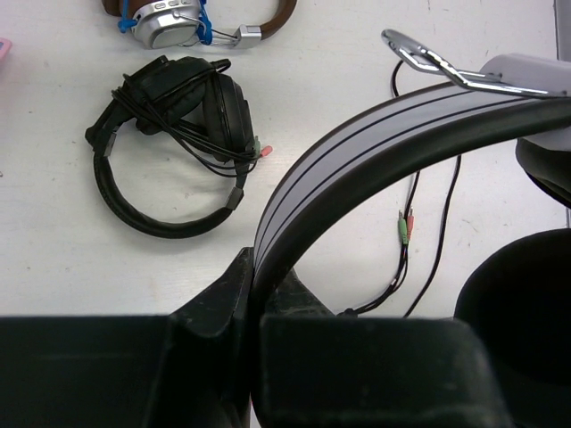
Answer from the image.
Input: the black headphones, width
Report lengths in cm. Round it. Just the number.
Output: 16
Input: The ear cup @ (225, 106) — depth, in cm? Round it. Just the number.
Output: 34
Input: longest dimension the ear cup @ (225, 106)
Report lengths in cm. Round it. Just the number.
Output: 8
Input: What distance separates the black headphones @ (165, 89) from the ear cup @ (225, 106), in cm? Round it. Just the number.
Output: 6
